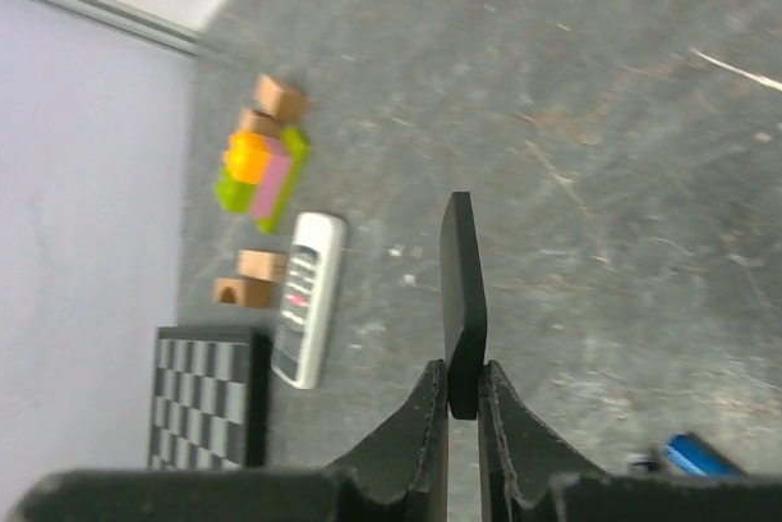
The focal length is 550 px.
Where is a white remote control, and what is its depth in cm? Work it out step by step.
Location: (309, 287)
Opposite edges: (291, 384), (322, 214)
Apparent span = sqrt((322 - 291)**2 + (384 - 214)**2) = 173 px
Real span ~ 13.2 cm
Depth = focal length * real span / apparent span = 550 * 13.2 / 173 = 42.0 cm
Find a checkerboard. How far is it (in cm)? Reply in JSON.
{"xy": [208, 399], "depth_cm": 54.6}
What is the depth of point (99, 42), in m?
0.74
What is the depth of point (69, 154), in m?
0.71
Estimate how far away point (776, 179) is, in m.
0.20
